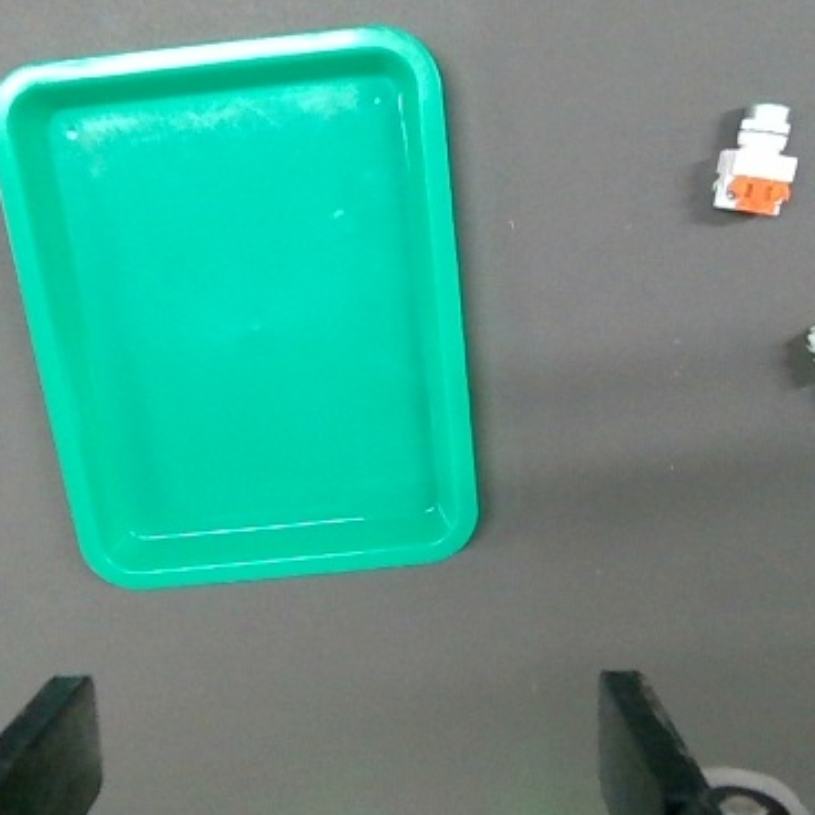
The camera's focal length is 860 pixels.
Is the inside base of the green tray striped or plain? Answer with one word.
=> Plain
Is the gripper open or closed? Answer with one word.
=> Open
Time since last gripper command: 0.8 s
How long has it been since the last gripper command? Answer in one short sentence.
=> It has been 0.8 seconds since the last gripper command.
the empty green tray at (233,308) broader than 41 cm
=> No.
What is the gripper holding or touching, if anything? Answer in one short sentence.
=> The gripper is not holding anything.
